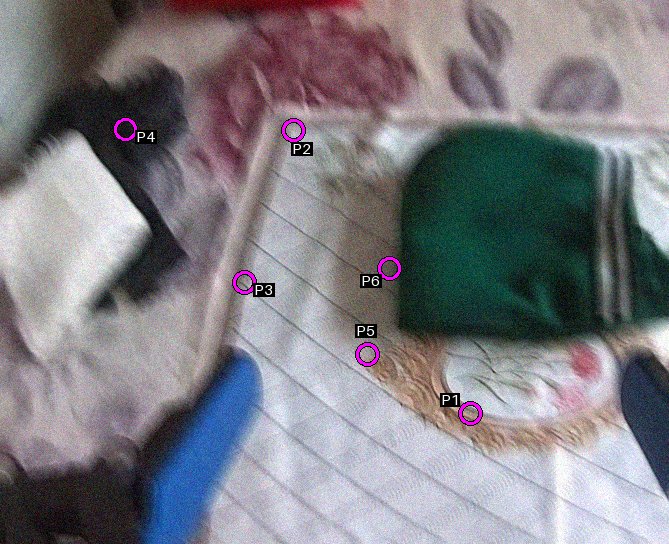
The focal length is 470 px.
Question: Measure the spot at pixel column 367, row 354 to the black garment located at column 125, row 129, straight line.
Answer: They're about 55.4 centimetres apart.

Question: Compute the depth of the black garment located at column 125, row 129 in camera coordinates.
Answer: Estimated at 74.0 centimetres.

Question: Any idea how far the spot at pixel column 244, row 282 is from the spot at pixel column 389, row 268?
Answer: Somewhere around 20.0 centimetres.

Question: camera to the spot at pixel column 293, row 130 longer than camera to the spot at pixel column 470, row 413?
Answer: Yes.

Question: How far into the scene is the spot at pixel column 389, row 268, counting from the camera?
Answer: Maybe 61.6 centimetres.

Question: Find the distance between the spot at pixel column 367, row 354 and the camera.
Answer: About 56.8 centimetres from the camera.

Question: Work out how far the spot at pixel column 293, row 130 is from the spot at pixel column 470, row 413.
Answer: Somewhere around 51.9 centimetres.

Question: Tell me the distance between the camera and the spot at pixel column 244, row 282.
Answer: Its depth is about 64.5 centimetres.

